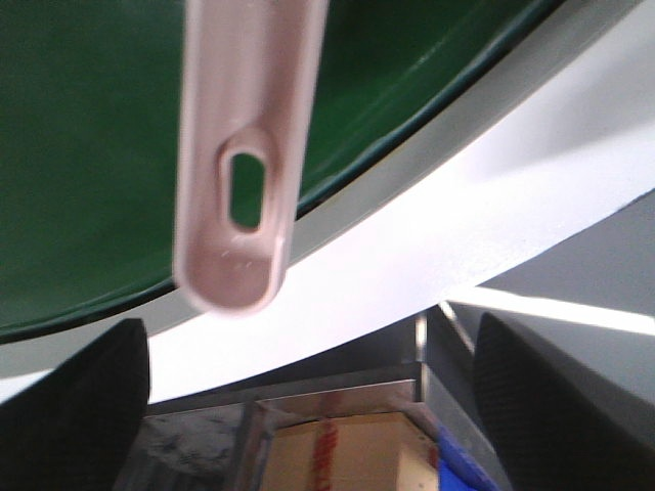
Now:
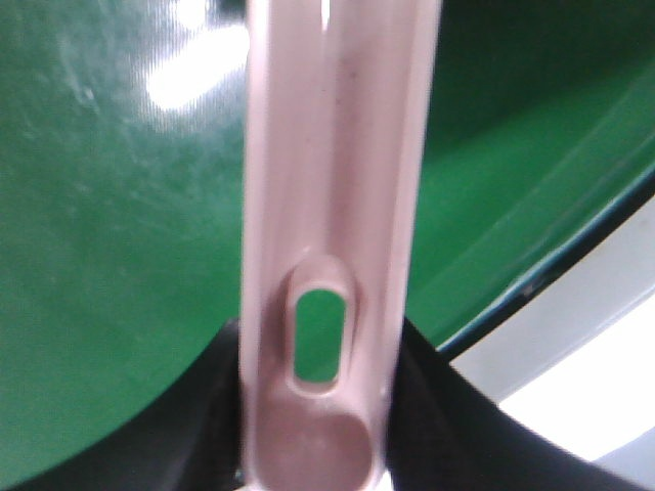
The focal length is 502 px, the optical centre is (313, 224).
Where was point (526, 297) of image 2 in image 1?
[507, 49]
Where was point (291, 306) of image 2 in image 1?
moved
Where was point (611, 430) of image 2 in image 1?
[577, 206]
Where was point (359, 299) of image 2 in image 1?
moved
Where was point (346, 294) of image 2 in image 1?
moved
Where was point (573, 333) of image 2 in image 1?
[549, 65]
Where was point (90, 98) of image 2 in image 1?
out of view
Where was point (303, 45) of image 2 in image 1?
out of view
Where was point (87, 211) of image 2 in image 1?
out of view
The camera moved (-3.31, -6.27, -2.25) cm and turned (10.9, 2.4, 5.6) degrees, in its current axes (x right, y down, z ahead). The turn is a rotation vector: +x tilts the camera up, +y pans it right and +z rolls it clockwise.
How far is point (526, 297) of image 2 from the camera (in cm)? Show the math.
Same point in image 1: (507, 49)
Lens distortion: small
Without the rotation = (507, 49) rotated by (-10.9, -2.4, -5.6) degrees = (462, 136)
Shift in y = 136 - 297 = -161 px
Pixels from centre = 136 - 224 = -88 px
Depth = (focal length · move down - pixels from centre · move ahead) / shift = (502 · (-6.27) - (-88) · (-2.25)) / (-161) = (-3147.54 - 198) / (-161) = -3345.54 / (-161) = 20.8 cm
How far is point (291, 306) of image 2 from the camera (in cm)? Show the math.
Same point in image 1: it moved, so can't triangulate
Depth by eye ≈ 11.1 cm
